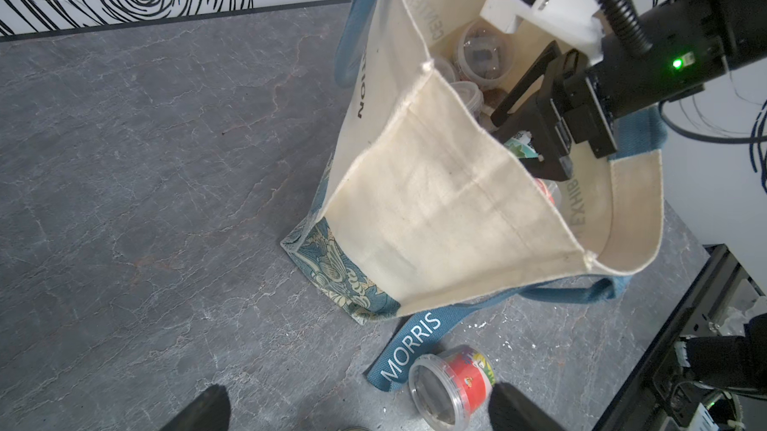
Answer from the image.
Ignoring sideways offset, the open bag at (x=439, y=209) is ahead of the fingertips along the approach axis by 9.1 cm.
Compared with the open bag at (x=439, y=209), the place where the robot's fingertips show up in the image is lower.
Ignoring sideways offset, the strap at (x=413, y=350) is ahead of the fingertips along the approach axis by 17.4 cm.
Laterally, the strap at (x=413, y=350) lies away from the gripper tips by 6.2 cm to the right.
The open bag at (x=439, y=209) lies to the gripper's right.
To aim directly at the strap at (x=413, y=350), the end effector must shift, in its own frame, down.
